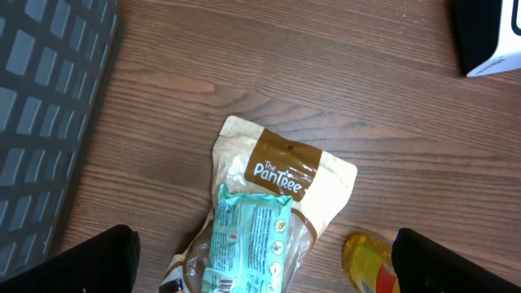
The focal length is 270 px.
pointing at the yellow bottle: required horizontal and vertical move
Round it. Write numbers in words.
Eleven centimetres to the right, fourteen centimetres down
In the approach direction, what's the distance between the fingertips and the snack bag at pixel (x=272, y=169)? Round it. Write numbers in words.
Sixteen centimetres
Gripper needs to face the mint-green packet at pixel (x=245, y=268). What's the shift across and up/down? Round it. Write numbers in words.
One centimetre to the left, fourteen centimetres down
Test item: indicate whether the snack bag at pixel (x=272, y=169) is located left or right of the gripper.
Right
